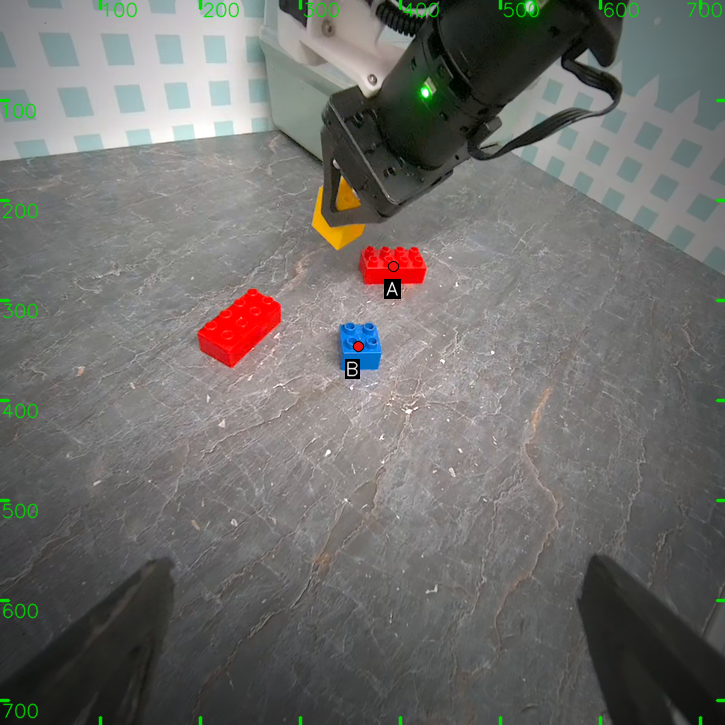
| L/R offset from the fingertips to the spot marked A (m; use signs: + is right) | 0.020 |
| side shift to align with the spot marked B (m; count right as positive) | -0.012 |
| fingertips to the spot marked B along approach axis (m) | 0.233 |
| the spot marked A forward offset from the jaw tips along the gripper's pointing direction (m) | 0.340 |
